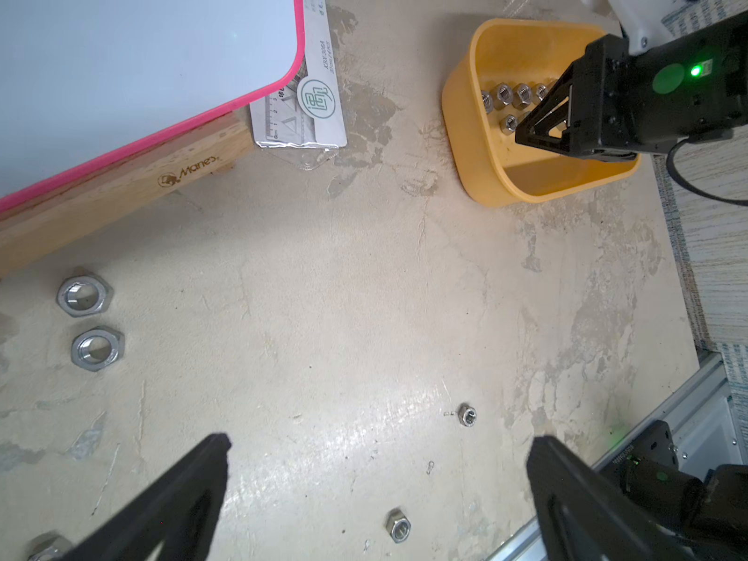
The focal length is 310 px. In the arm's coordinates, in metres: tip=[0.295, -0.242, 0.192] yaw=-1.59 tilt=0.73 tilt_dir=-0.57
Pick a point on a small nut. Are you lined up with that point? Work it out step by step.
Small nut: at (396, 522)
Where the gripper would land if lowered vertically: (293, 370)
Offset right in the image ≈ 0.090 m
Offset up in the image ≈ -0.126 m
Image right, in the arm's axes = (cos(yaw), sin(yaw)) = (cos(-1.59), sin(-1.59)) = (-0.019, -1.000)
Image up, in the arm's axes = (-sin(yaw), cos(yaw)) = (1.000, -0.019)
Move = offset right · image right + offset up · image up = 0.090 · (-0.019, -1.000) + (-0.126) · (1.000, -0.019) = (-0.128, -0.088) m
New position = tip + move = (0.295, -0.242) + (-0.128, -0.088) = (0.167, -0.330) m
Distance to move = √((-0.128)² + (-0.088)²) = 0.155 m
Lined up (within 0.02 m)? 0.155 ≥ 0.02, so no
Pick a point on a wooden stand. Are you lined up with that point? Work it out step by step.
Wooden stand: at (41, 232)
Where the gripper would land if lowered vertically: (293, 370)
Offset right in the image ≈ -0.133 m
Offset up in the image ≈ 0.077 m
Image right, in the arm's axes = (cos(yaw), sin(yaw)) = (cos(-1.59), sin(-1.59)) = (-0.019, -1.000)
Image up, in the arm's axes = (-sin(yaw), cos(yaw)) = (1.000, -0.019)
Move = offset right · image right + offset up · image up = -0.133 · (-0.019, -1.000) + 0.077 · (1.000, -0.019) = (0.080, 0.132) m
New position = tip + move = (0.295, -0.242) + (0.080, 0.132) = (0.375, -0.110) m
Distance to move = √(0.080² + 0.132²) = 0.154 m
Lined up (within 0.02 m)? 0.154 ≥ 0.02, so no
